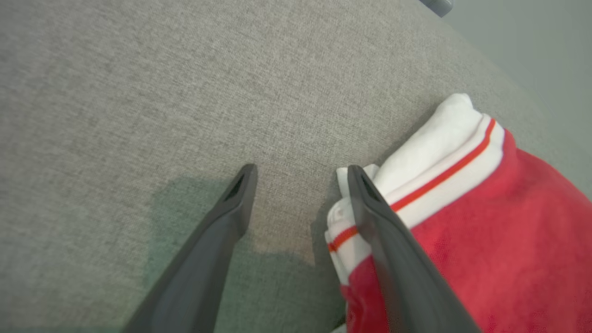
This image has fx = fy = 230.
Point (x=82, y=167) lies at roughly eight centimetres from the camera.
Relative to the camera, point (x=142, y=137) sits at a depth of nine centimetres.
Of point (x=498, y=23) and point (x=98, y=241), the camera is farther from point (x=498, y=23).
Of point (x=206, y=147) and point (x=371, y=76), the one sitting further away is point (x=371, y=76).
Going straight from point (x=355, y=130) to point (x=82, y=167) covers twelve centimetres.
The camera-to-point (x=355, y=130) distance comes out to twelve centimetres.
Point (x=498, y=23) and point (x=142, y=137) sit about sixty-seven centimetres from each other.
